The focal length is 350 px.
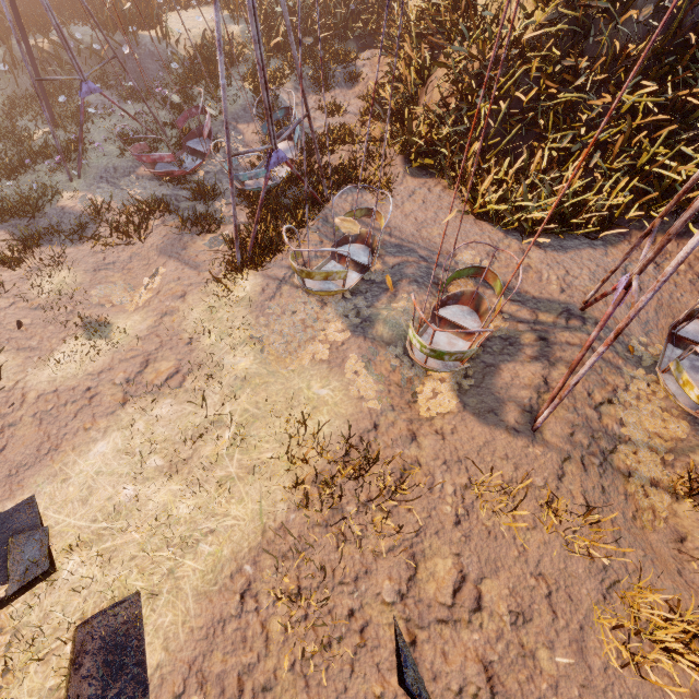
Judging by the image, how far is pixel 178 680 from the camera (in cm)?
354

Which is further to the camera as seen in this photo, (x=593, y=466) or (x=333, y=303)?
(x=333, y=303)

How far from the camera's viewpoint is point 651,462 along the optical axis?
5312 mm

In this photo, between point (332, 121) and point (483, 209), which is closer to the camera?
point (483, 209)

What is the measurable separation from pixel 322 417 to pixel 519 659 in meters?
3.51

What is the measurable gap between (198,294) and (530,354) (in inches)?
246

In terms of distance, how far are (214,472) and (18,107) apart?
14.1 metres

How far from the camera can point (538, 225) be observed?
7.67 m

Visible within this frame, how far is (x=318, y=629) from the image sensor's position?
149 inches

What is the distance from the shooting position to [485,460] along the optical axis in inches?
194

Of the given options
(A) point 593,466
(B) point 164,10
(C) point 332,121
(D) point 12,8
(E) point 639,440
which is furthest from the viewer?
(B) point 164,10

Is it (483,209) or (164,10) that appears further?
(164,10)

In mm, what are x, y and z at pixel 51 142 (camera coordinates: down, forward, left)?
(-5839, 9859, 8396)

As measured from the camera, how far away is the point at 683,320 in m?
5.86

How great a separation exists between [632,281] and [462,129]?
6.48 m

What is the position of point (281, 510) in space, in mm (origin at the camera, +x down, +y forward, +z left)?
(2063, 4477, 874)

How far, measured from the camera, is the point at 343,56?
1346cm

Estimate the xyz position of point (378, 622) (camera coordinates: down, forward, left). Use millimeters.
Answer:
(2985, 3828, -317)

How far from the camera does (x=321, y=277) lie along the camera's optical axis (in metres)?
5.80

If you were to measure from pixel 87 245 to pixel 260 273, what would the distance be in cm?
415

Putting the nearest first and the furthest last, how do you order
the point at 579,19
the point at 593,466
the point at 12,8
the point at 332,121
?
the point at 593,466 < the point at 579,19 < the point at 12,8 < the point at 332,121

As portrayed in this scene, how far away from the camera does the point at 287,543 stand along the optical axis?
427cm

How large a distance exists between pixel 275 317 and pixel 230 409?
193 cm
